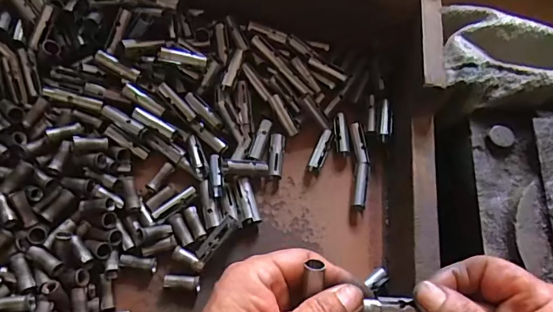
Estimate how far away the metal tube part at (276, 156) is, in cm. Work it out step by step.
Opposite edges: (278, 133), (273, 177)
Physical size ≈ 3.6 cm
Apparent size = √((278 − 273)² + (177 − 133)²) = 44 px
Focal length ≈ 440 px
Depth = focal length × physical size ÷ apparent size = 440 × 3.6 ÷ 44 = 36.0 cm
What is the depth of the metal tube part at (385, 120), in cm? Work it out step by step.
Opposite edges: (386, 98), (384, 142)
Physical size ≈ 3.7 cm
Apparent size = √((386 − 384)² + (142 − 98)²) = 44 px
Depth = focal length × physical size ÷ apparent size = 440 × 3.7 ÷ 44 = 37.0 cm
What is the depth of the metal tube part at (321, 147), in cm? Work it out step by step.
Opposite edges: (328, 129), (313, 170)
Physical size ≈ 3.7 cm
Apparent size = √((328 − 313)² + (170 − 129)²) = 44 px
Depth = focal length × physical size ÷ apparent size = 440 × 3.7 ÷ 44 = 37.0 cm
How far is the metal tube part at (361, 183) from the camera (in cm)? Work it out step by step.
Opposite edges: (364, 162), (359, 210)
Physical size ≈ 3.9 cm
Apparent size = √((364 − 359)² + (210 − 162)²) = 48 px
Depth = focal length × physical size ÷ apparent size = 440 × 3.9 ÷ 48 = 35.8 cm
